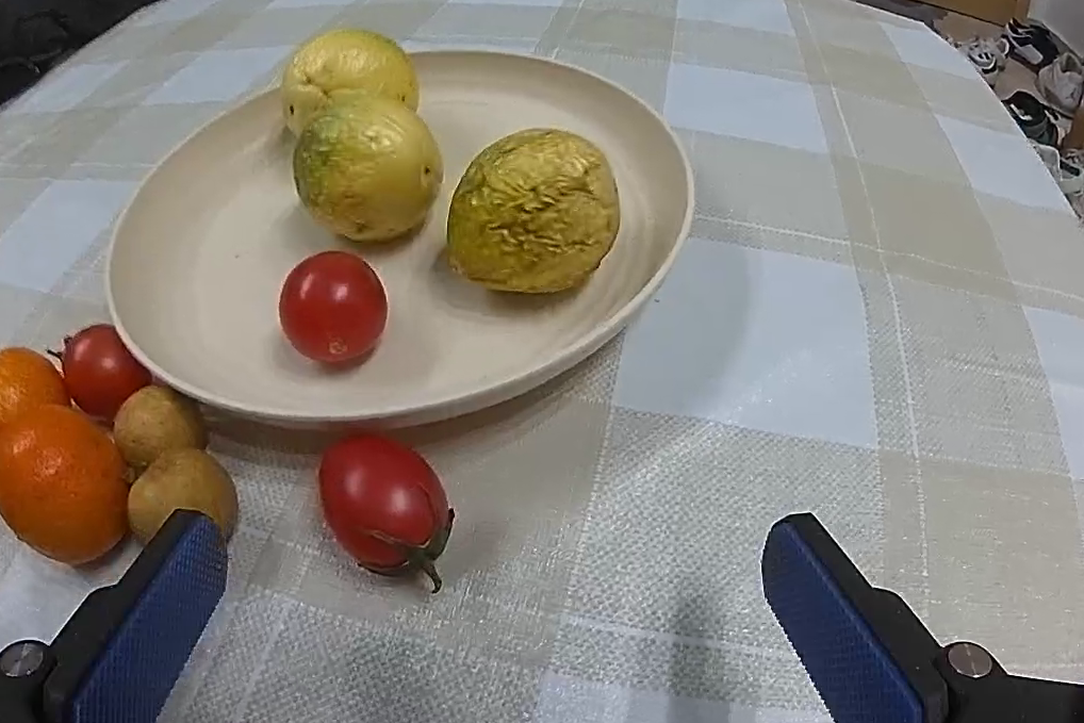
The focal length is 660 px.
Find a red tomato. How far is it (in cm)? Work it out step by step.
Pixel: (334, 308)
Edges: (308, 359), (359, 256)
Apparent span = √((359 - 308)² + (359 - 256)²) = 115 px
Physical span ≈ 3.1 cm
Depth = focal length · physical span / apparent span = 660 · 3.1 / 115 = 17.8 cm
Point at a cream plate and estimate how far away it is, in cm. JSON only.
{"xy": [189, 265], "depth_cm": 21.6}
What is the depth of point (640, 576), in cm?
13.9
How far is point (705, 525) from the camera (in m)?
0.146
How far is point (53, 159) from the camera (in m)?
0.305
